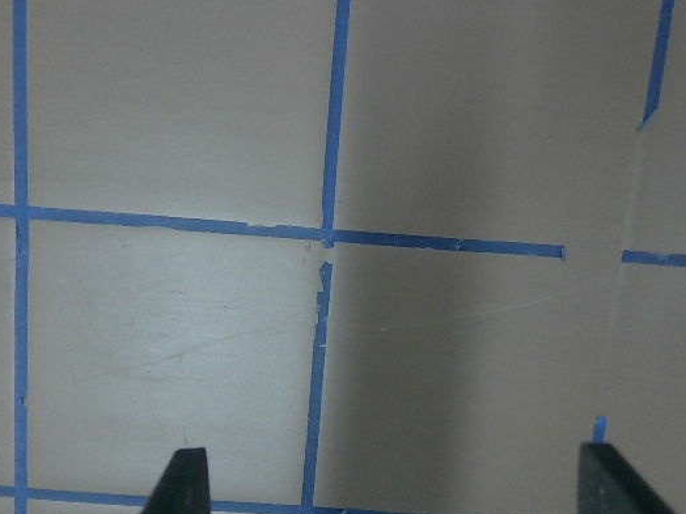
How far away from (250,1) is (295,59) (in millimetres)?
53

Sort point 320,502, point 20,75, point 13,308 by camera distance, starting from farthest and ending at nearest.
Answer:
point 320,502 > point 13,308 > point 20,75

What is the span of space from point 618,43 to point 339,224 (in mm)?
256

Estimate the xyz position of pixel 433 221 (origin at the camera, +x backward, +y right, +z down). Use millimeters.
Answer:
(-484, 73, -28)

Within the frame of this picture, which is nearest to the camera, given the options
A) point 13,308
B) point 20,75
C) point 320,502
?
point 20,75

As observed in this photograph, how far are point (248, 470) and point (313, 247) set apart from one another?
0.653 ft

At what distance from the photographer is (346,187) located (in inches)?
18.82

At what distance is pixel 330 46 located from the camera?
45.9cm

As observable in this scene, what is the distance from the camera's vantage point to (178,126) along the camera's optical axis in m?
0.467

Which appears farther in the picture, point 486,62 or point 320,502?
point 320,502

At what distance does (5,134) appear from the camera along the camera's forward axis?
1.527ft

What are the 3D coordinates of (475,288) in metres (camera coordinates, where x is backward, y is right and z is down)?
(-0.494, 0.108, 0.025)

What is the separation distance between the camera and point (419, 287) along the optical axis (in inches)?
19.42

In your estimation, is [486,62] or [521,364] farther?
[521,364]

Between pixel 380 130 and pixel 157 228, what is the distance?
0.630 ft

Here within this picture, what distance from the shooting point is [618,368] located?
1.668 ft

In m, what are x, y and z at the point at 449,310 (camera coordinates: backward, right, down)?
(-0.497, 0.087, 0.044)

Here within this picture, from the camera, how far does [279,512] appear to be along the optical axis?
0.526 m

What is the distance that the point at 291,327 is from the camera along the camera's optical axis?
0.497 m

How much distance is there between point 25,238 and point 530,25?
427 millimetres

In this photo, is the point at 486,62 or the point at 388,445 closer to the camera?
the point at 486,62

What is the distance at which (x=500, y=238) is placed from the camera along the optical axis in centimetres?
48.7

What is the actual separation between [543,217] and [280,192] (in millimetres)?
211
